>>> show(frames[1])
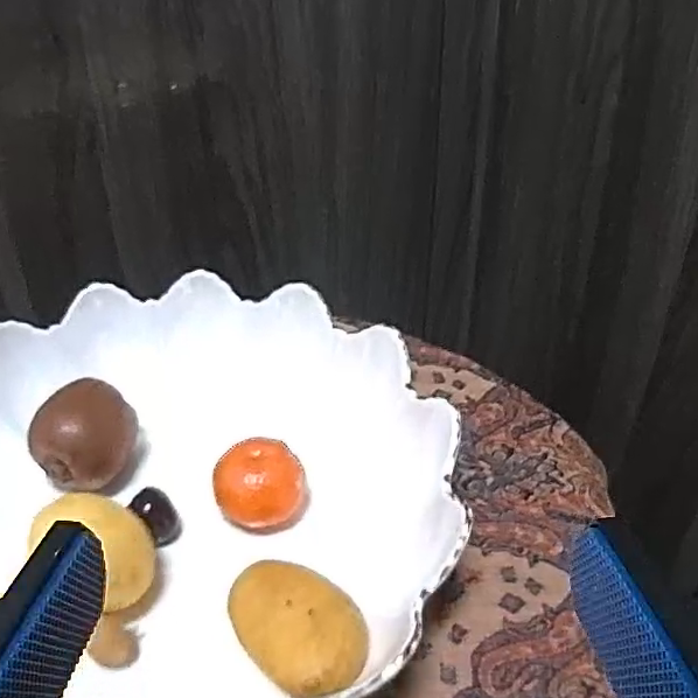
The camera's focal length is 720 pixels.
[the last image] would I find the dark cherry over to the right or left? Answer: Left.
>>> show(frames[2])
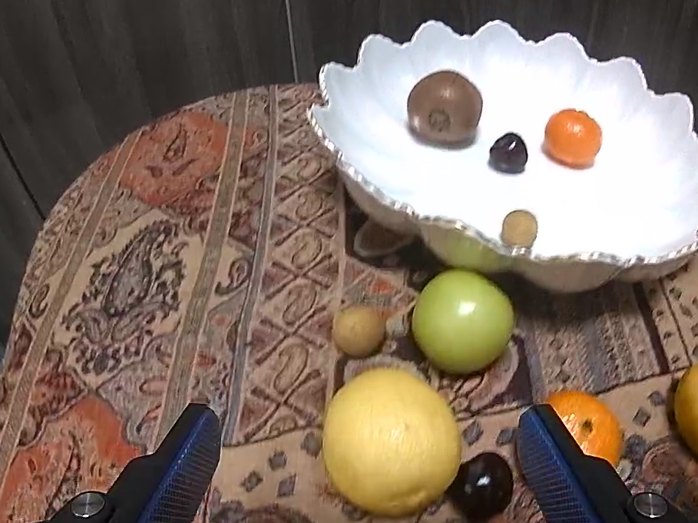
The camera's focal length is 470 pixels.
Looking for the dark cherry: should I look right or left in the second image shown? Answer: Right.
